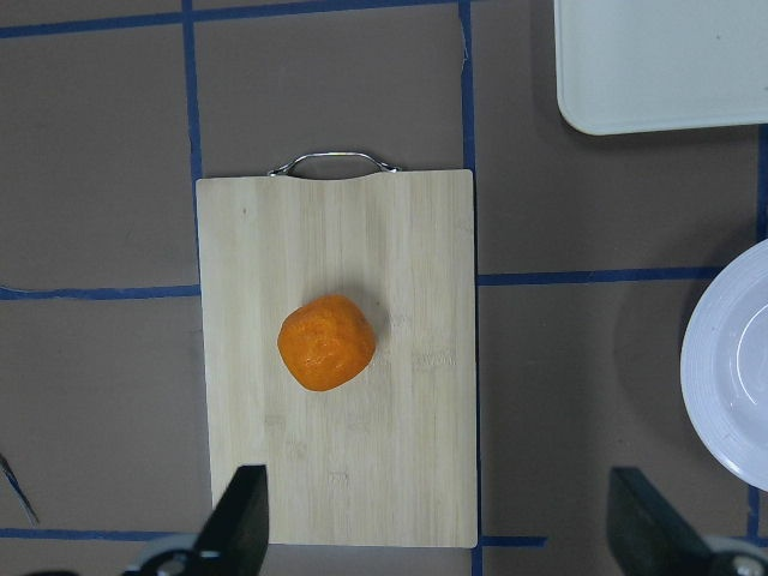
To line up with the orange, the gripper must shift left.
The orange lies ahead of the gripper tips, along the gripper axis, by 262 mm.
